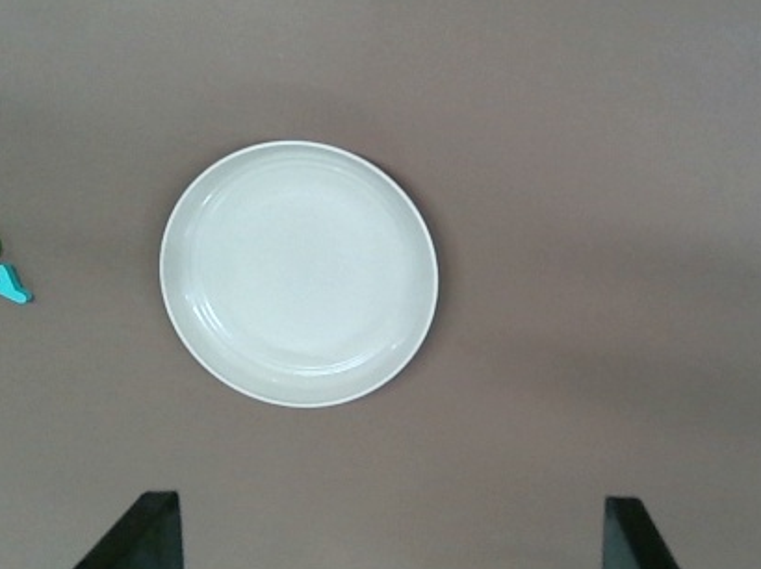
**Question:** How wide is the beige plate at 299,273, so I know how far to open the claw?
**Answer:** 7.9 inches

